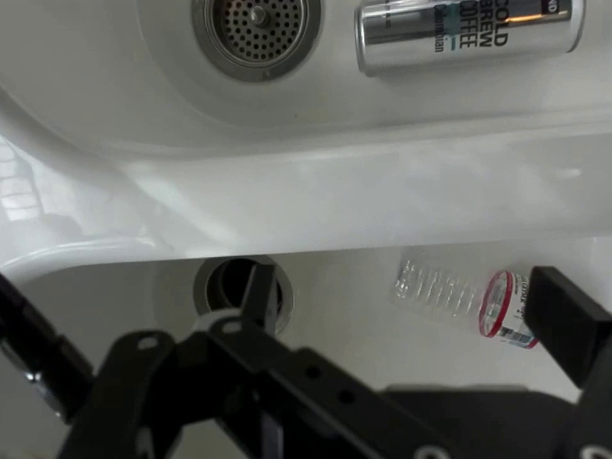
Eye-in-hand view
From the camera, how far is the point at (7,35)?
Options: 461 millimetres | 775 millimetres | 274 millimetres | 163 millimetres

274 millimetres

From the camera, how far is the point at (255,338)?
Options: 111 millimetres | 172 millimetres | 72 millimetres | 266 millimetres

111 millimetres

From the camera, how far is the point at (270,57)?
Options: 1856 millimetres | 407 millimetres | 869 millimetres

407 millimetres

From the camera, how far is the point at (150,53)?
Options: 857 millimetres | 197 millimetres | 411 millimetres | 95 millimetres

411 millimetres

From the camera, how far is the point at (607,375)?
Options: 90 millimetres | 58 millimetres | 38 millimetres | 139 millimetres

90 millimetres

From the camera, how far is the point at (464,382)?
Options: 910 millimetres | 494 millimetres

494 millimetres

